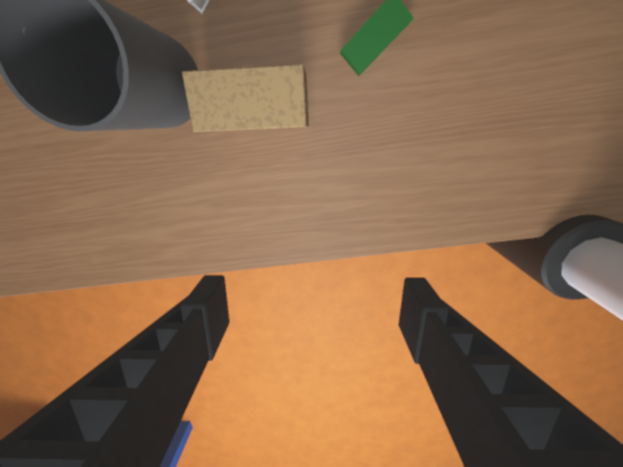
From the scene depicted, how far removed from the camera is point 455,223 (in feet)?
0.95

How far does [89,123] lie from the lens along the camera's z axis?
0.19m

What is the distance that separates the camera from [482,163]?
0.27 meters

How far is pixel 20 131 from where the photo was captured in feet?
0.90

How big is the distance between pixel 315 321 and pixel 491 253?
0.69 m

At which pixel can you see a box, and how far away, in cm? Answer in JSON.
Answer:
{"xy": [247, 97], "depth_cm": 21.0}

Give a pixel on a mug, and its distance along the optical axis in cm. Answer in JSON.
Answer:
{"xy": [86, 65], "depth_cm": 21.6}

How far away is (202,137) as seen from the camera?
269 mm

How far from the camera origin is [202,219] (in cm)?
30.0

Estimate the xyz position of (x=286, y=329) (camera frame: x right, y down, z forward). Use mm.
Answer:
(-102, 393, 1150)

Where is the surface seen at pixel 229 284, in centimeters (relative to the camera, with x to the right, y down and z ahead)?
(-31.7, 19.7, 108.2)

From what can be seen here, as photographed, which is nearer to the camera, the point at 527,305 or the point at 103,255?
the point at 103,255

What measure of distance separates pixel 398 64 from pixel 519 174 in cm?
15.6

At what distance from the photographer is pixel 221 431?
1.40 metres

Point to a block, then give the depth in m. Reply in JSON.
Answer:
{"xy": [376, 35], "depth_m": 0.223}

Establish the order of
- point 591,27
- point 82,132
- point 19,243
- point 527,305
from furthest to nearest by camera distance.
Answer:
point 527,305 > point 19,243 > point 82,132 > point 591,27

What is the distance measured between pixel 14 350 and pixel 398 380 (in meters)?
1.72

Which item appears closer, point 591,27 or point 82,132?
point 591,27

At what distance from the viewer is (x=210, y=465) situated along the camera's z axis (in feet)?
4.94

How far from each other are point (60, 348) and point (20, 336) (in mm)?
170
